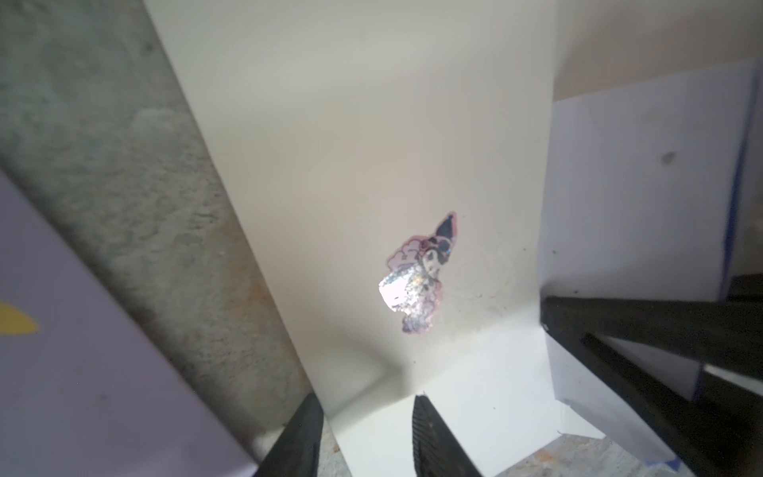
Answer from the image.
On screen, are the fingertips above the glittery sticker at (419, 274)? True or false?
False.
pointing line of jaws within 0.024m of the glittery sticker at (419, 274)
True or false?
False.
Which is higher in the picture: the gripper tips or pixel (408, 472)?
In the picture, the gripper tips appear higher than pixel (408, 472).
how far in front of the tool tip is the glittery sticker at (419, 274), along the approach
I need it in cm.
That'd be 1.6cm.
